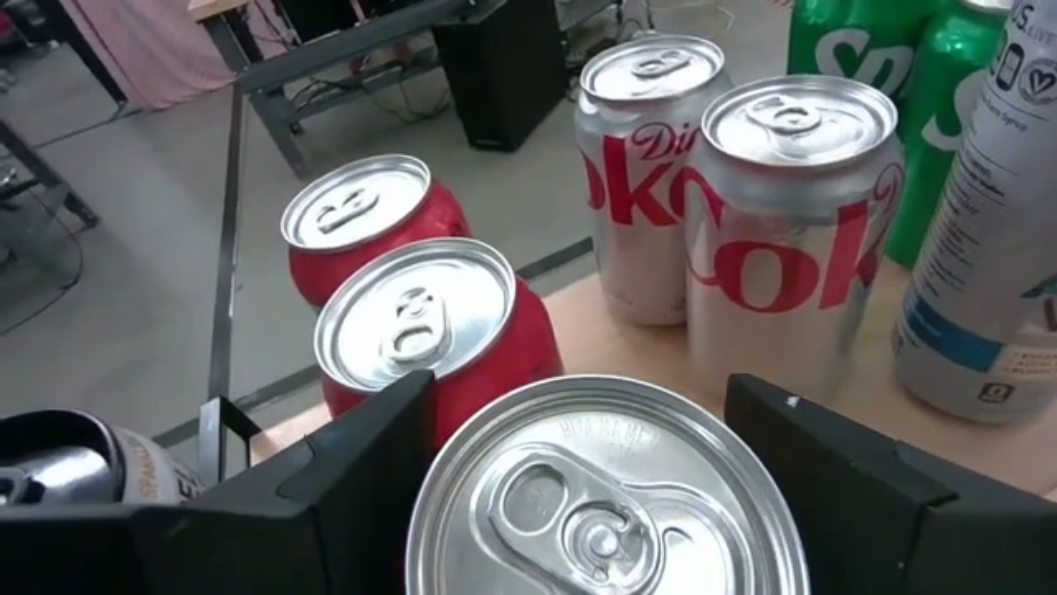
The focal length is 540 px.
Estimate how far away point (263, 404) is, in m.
1.605
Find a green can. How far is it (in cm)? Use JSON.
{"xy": [960, 42], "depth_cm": 19.4}
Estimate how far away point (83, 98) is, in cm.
386.9
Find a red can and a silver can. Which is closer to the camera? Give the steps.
Red can: at (375, 205), depth ≈ 17.7 cm
Silver can: at (555, 513), depth ≈ 7.7 cm
Compare the depths: 7.7 < 17.7
Closer: silver can
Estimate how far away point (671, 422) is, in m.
0.084
